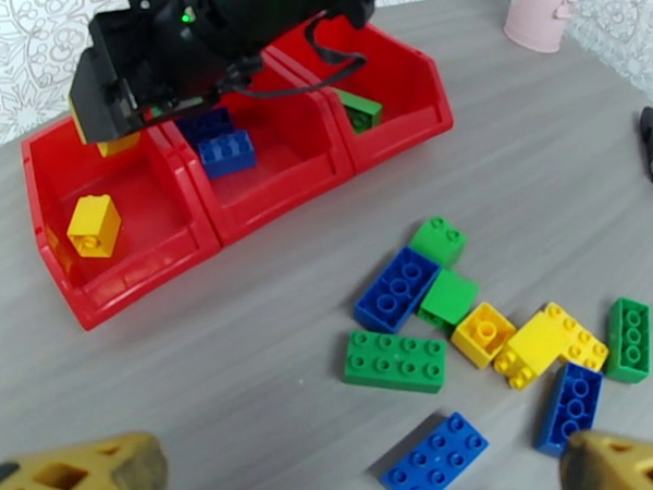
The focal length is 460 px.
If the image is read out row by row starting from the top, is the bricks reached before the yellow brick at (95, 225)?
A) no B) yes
A

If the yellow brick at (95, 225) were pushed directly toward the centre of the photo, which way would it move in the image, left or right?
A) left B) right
B

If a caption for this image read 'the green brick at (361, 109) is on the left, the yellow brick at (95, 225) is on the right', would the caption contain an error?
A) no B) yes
B

